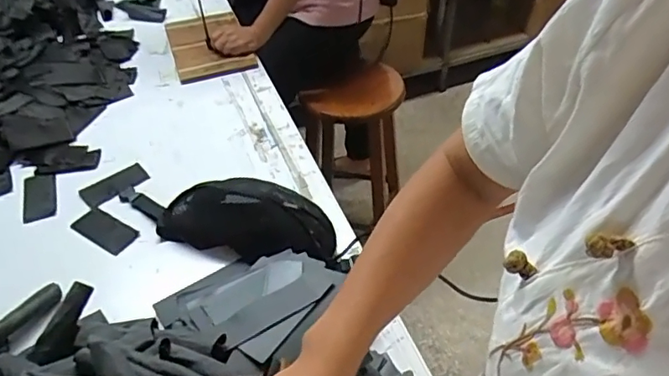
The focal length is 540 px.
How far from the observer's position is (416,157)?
2222 mm

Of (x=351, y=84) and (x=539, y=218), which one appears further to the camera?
(x=351, y=84)

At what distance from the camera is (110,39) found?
1313 mm

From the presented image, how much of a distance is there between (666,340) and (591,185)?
0.259ft

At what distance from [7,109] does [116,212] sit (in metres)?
0.34

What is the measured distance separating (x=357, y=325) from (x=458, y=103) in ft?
7.46

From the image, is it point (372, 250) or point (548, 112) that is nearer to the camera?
point (548, 112)

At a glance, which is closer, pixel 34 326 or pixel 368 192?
pixel 34 326

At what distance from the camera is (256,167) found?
1064mm

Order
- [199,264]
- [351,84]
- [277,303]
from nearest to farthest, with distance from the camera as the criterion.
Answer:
[277,303]
[199,264]
[351,84]

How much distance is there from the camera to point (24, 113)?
1.05m

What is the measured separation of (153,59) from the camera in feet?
4.25

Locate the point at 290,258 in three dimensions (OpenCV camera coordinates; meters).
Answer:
(-0.063, 0.101, 0.770)

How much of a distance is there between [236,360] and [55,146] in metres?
0.65

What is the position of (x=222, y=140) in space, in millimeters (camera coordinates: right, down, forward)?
(-228, -97, 1097)

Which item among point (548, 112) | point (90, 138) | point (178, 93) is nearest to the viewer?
point (548, 112)

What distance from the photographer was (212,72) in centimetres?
126.1

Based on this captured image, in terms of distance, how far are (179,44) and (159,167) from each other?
0.40 m

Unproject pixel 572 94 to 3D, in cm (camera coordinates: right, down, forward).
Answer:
(12.7, -5.0, 28.7)

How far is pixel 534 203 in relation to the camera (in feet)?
1.07

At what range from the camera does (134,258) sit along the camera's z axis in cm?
85.5

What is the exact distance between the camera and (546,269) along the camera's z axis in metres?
0.28

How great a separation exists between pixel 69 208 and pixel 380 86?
0.89 meters
